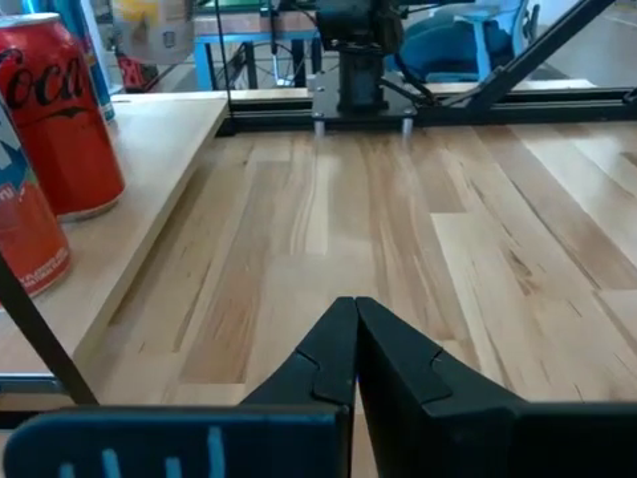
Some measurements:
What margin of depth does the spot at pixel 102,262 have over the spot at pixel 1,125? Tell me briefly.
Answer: Estimated 6.3 centimetres.
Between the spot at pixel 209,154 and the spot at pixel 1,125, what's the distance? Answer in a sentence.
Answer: They're about 30.2 centimetres apart.
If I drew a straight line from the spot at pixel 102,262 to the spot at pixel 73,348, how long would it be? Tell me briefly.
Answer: Roughly 7.0 centimetres.
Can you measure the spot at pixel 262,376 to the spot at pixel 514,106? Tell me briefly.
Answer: Best guess: 47.0 centimetres.
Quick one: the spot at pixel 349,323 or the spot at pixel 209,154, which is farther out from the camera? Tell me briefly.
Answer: the spot at pixel 209,154
